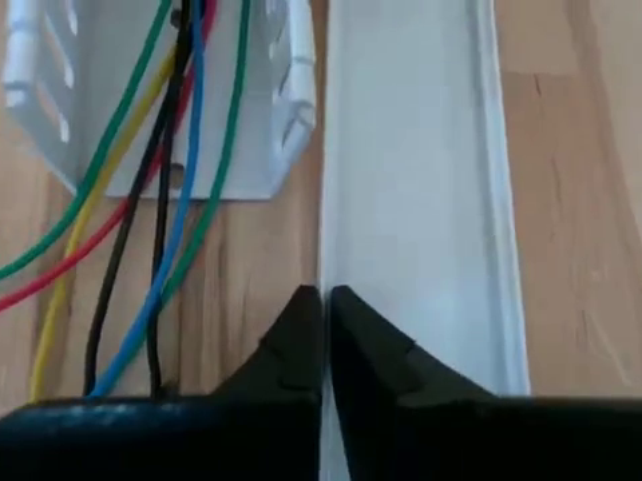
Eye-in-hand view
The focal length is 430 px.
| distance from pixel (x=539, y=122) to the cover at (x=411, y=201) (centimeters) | 4.7 |
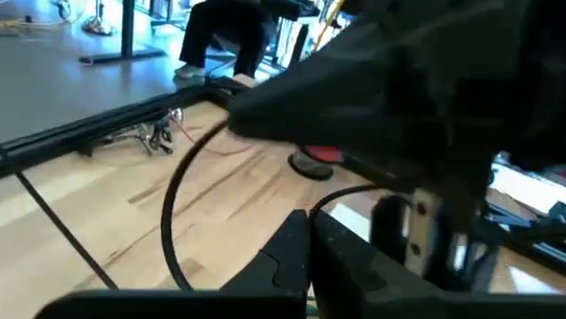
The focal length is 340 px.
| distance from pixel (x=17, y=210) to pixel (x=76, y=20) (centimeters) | 374.3 |
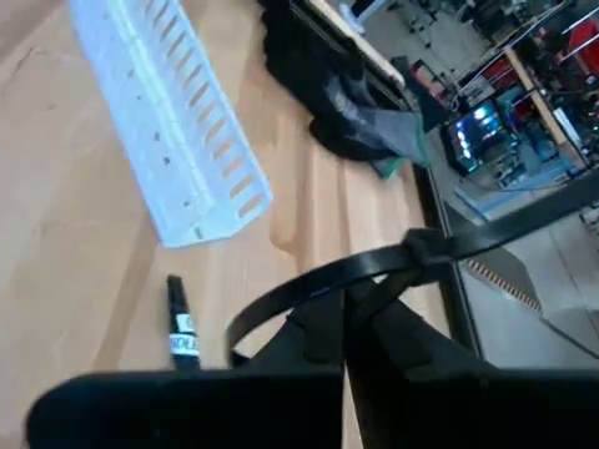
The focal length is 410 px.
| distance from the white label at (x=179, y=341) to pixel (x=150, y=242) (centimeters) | 5.8 |
